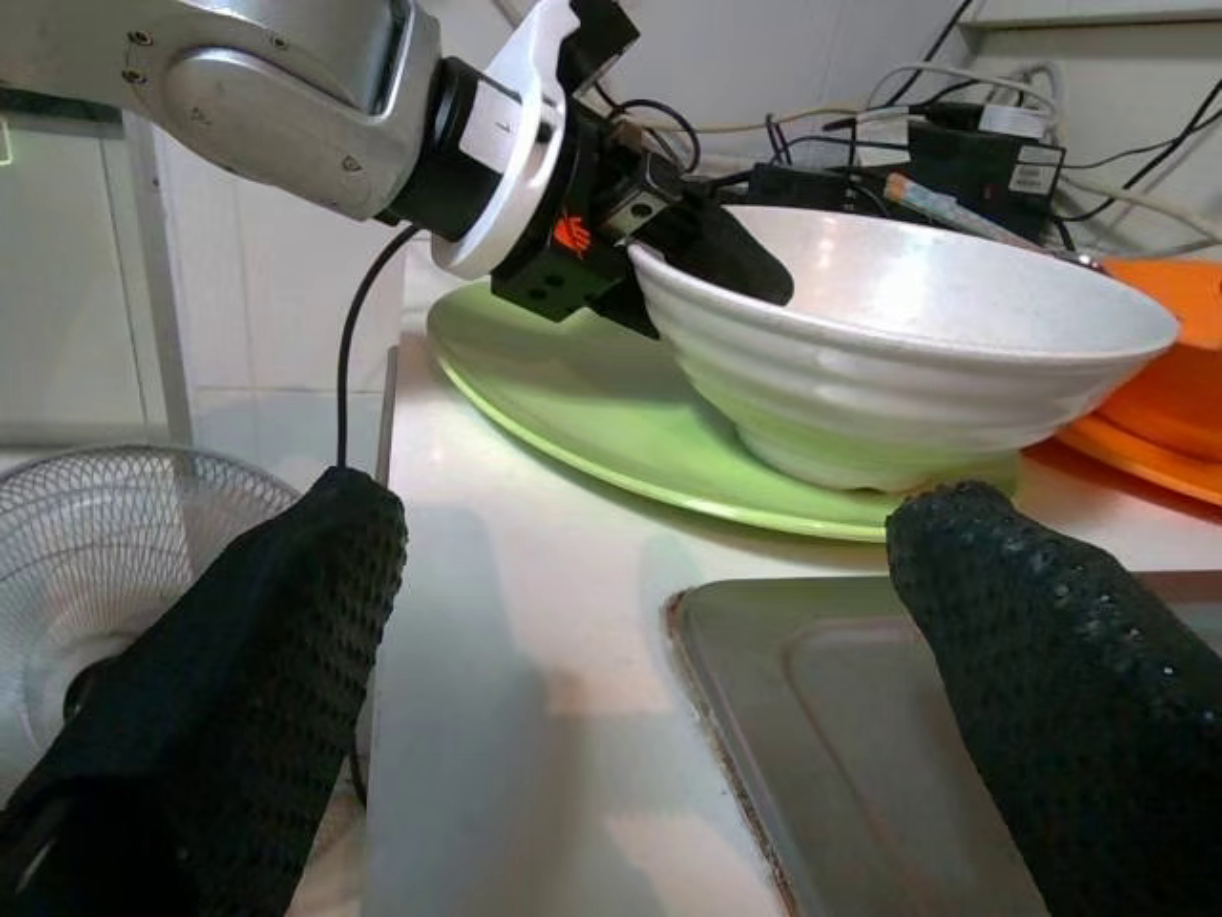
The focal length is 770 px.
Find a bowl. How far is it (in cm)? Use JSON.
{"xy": [927, 352], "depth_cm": 16.9}
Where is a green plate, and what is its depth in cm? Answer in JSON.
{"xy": [587, 390], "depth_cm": 28.6}
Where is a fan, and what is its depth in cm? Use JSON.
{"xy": [111, 526], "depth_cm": 73.5}
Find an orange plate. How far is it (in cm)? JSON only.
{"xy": [1096, 438], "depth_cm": 30.0}
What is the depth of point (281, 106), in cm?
18.5
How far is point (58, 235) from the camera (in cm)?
84.7
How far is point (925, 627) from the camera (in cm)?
9.2
